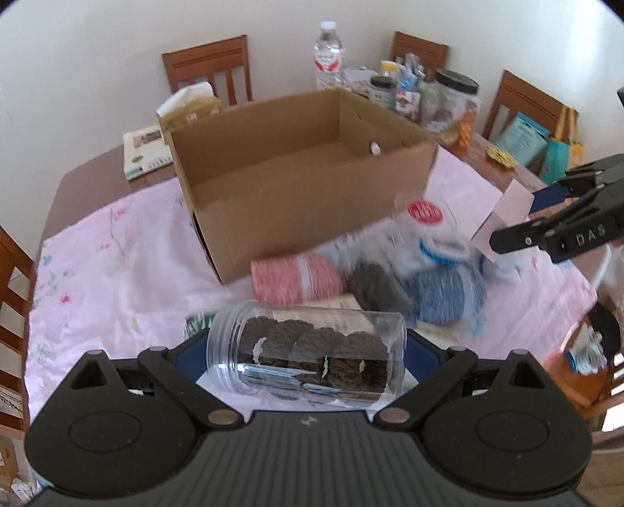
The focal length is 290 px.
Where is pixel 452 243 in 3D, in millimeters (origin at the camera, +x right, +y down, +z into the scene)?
(143, -19, 263)

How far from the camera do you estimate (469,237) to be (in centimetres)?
34.5

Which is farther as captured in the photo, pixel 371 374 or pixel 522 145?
pixel 522 145

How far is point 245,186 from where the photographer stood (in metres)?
0.413

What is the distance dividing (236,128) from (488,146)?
0.537 m

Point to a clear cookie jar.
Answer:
(308, 359)

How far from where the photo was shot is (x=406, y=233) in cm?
32.0

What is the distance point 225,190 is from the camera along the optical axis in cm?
40.8

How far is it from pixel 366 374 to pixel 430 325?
0.164 m

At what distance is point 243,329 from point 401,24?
175.3 cm

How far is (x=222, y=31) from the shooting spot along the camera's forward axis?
937 mm

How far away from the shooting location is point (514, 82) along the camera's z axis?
2.508 ft

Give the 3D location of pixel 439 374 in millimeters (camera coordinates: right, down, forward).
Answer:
(39, 33, 76)

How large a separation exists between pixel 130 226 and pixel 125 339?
186 millimetres

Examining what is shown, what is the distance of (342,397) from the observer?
11.4cm

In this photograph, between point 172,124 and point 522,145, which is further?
point 522,145

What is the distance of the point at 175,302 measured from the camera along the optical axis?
0.946 feet

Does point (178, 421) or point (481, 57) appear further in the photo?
point (481, 57)
